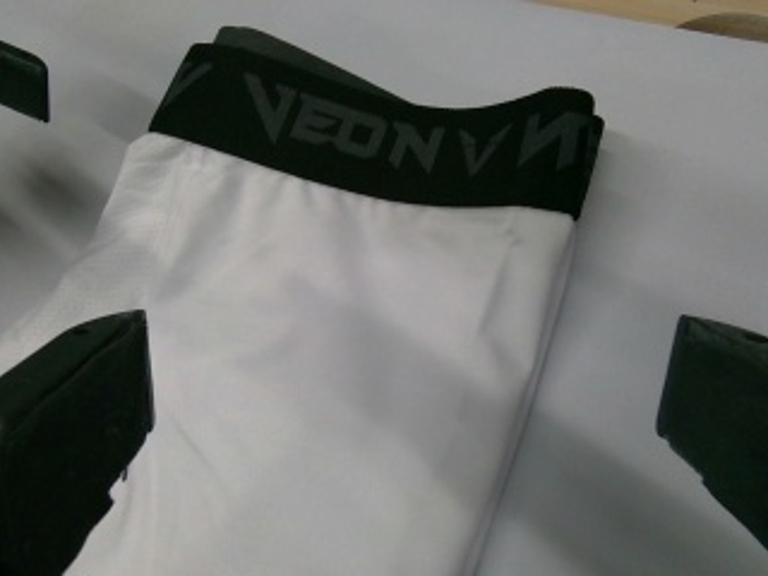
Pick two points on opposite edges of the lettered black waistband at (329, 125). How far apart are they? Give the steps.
Real size ≈ 14.5 cm
Edge pixels: (161, 105), (593, 158)
Size in pixels = √((593 − 161)² + (158 − 105)²) = 435 px
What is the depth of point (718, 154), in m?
0.16
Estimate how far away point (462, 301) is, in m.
0.16
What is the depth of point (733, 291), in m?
0.14
